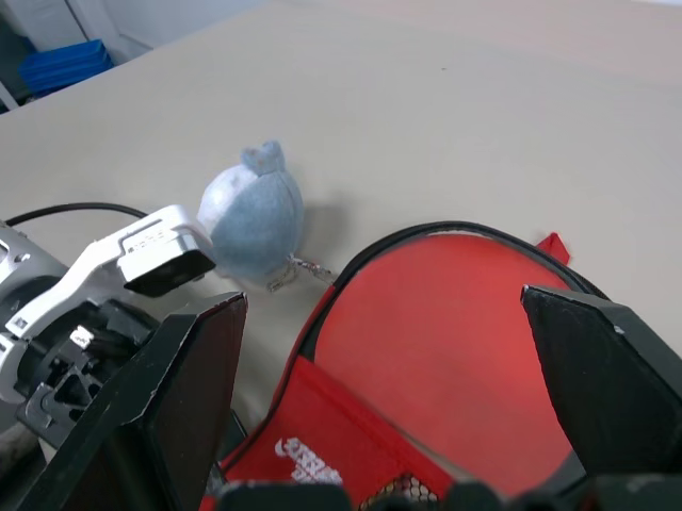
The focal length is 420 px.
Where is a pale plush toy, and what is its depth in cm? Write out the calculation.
Pixel: (252, 204)
Endpoints: (235, 166), (278, 287)
Size in pixels = √((278 − 235)² + (287 − 166)²) = 128 px
True size ≈ 8.8 cm
Distance = focal length × true size / size in pixels = 420 × 8.8 / 128 = 28.9 cm
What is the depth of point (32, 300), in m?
0.19
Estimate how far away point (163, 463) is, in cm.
6.0
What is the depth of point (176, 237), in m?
0.20
